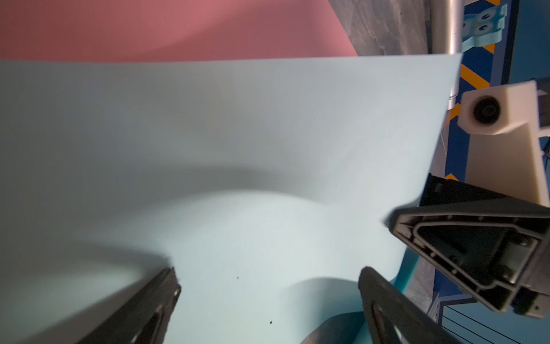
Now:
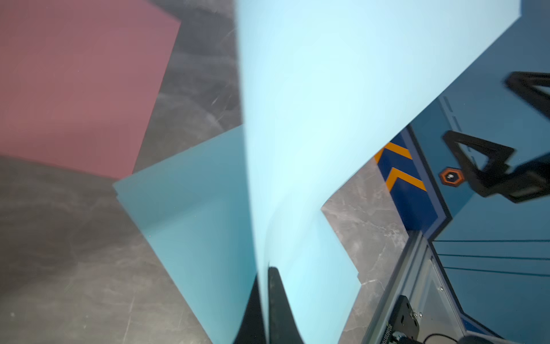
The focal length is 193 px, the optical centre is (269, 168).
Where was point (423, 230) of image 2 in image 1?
[441, 292]
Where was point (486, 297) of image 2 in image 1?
out of view
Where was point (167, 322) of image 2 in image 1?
out of view
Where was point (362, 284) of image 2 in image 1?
out of view
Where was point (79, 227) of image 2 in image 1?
out of view
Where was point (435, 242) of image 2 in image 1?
[446, 306]
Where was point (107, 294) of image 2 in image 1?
out of view
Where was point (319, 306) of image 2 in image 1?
out of view
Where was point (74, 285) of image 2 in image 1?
out of view
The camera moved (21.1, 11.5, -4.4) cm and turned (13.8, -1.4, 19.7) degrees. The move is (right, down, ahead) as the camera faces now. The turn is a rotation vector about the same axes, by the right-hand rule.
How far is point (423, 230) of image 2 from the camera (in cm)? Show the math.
In image 1: (441, 292)
Lens distortion: small, but non-square pixels can throw off triangulation
Depth by eye ≈ 52.2 cm
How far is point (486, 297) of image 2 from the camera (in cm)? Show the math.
In image 1: out of view, so can't triangulate
Depth by eye ≈ 47.3 cm
